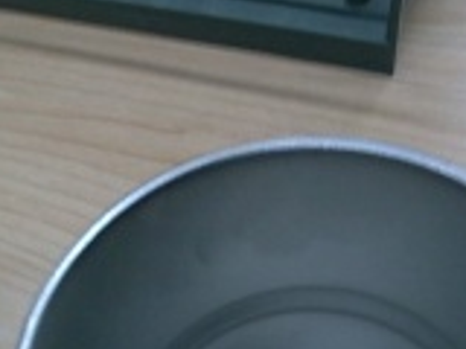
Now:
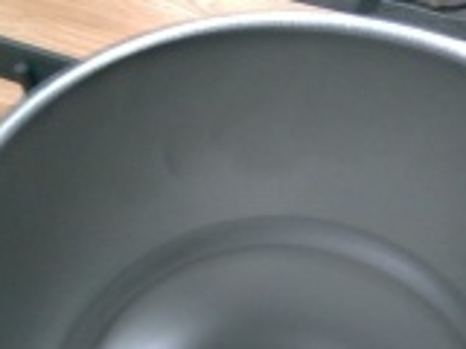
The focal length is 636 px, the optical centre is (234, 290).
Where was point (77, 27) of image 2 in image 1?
out of view
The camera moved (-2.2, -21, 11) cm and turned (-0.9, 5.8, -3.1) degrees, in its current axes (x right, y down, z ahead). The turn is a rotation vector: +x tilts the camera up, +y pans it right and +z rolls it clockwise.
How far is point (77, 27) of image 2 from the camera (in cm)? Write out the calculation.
Match in image 1: out of view, so can't triangulate
Depth by eye ≈ 31.1 cm
